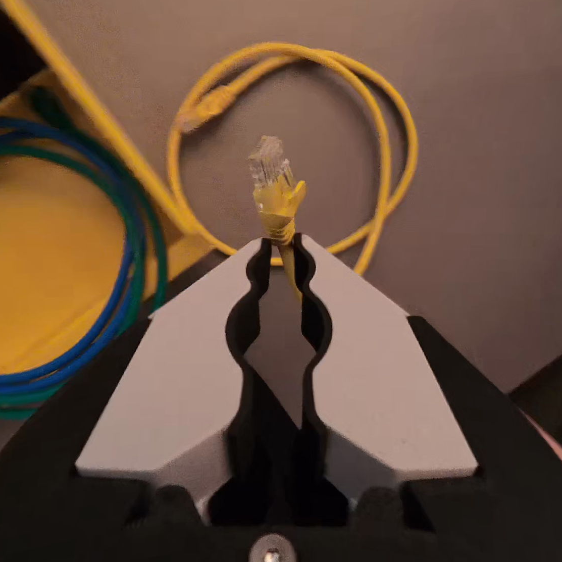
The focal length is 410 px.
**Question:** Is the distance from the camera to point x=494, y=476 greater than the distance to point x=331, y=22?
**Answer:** No

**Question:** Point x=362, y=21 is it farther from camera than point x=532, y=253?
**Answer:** No

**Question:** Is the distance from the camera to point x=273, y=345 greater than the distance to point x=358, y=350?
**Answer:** Yes

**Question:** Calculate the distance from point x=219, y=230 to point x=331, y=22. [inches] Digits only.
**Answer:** 6.2

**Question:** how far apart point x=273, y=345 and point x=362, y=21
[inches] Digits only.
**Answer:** 9.3

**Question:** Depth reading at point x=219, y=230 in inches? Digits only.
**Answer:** 11.4

